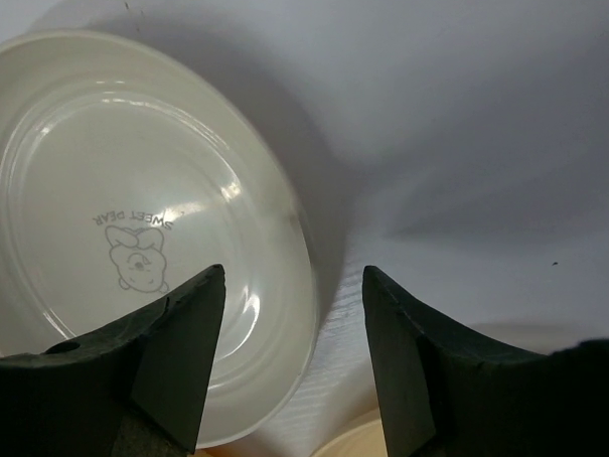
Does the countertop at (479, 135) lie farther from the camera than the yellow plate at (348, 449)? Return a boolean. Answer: false
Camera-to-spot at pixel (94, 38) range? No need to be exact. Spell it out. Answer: six inches
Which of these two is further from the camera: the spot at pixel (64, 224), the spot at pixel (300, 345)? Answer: the spot at pixel (64, 224)
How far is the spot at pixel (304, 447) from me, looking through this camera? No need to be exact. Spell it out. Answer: eight inches
